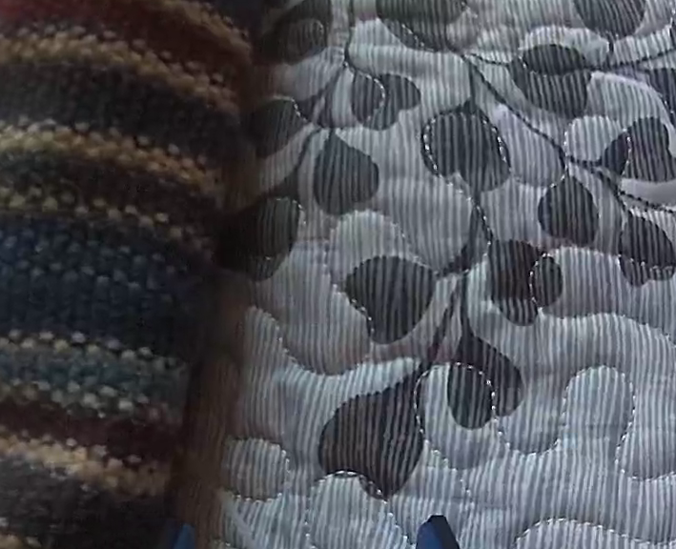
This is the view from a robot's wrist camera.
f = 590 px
The distance between the camera and the sweater at (75, 228) comes out to 12.3 cm.
The z-distance from the camera to point (544, 411) is 11.8 cm.
Seen from the camera, point (650, 509) lies at a depth of 10.4 cm.
From the lens, point (299, 270) is about 14.6 cm away.
Between point (192, 439) and point (625, 301), the nearer to the camera turns out to be point (625, 301).
The distance between the camera and point (481, 210) comes out to 13.3 cm.
The camera sees point (255, 441) at a depth of 13.9 cm.
